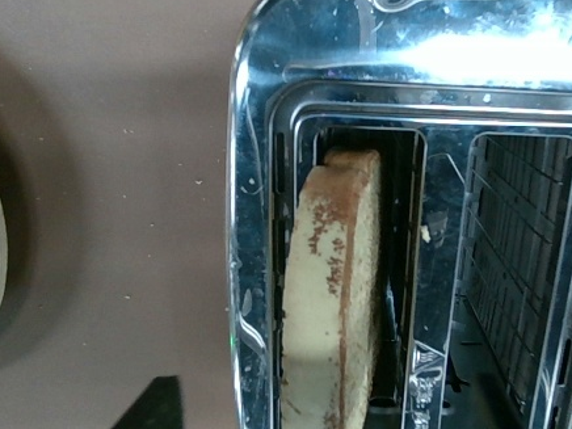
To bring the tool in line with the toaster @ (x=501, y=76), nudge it right.
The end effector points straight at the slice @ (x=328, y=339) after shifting 0.2 centimetres to the right and 2.2 centimetres up.
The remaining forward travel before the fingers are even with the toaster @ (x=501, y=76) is 0.9 centimetres.
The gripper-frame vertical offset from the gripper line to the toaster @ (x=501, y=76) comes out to 9.9 centimetres up.
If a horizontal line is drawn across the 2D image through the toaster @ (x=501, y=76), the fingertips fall below it.
